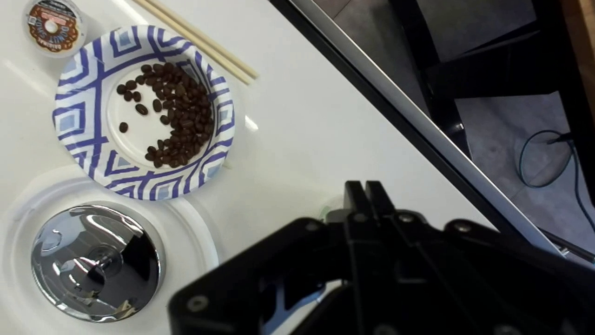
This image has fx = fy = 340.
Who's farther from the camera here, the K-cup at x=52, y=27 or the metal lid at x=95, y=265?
The farther one is the metal lid.
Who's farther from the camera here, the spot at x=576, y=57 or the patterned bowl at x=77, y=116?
The farther one is the spot at x=576, y=57.
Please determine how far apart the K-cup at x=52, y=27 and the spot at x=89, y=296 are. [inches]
About 10.1 in.
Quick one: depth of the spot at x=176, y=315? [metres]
It's about 0.079 m away.
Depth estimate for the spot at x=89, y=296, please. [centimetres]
About 35.2 cm from the camera.
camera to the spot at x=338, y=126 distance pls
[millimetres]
I'd estimate 341 mm.
